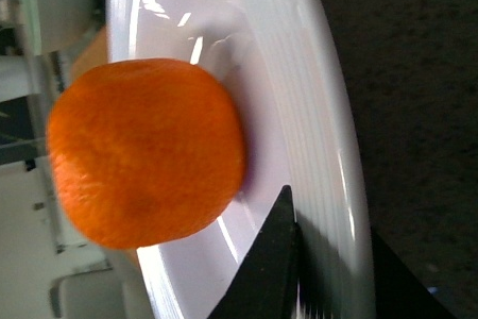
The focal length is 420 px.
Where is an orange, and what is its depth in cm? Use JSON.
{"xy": [146, 139], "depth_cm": 13.3}
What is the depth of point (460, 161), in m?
0.10
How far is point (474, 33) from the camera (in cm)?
9.5
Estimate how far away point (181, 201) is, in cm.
13.9
